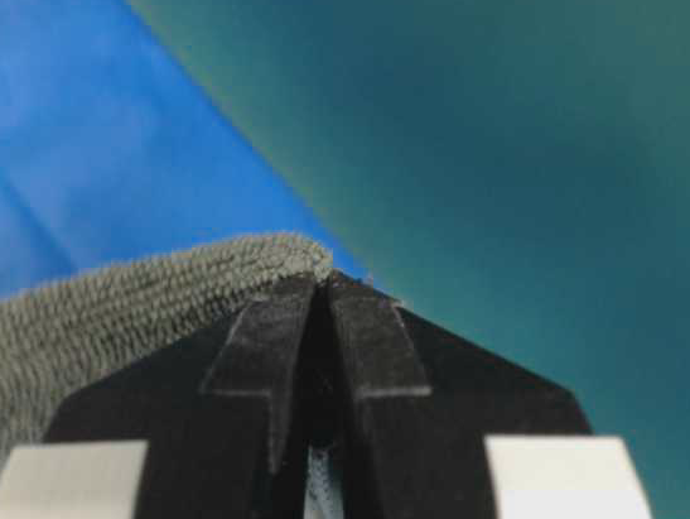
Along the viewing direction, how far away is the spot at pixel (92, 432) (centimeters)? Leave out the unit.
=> 8.0
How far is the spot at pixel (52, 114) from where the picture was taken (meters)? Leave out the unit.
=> 0.510
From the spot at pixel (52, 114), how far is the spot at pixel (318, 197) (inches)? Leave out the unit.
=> 7.0
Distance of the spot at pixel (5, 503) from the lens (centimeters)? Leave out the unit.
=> 7.5
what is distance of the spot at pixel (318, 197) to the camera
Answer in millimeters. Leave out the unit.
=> 487
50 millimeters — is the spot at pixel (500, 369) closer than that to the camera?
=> no
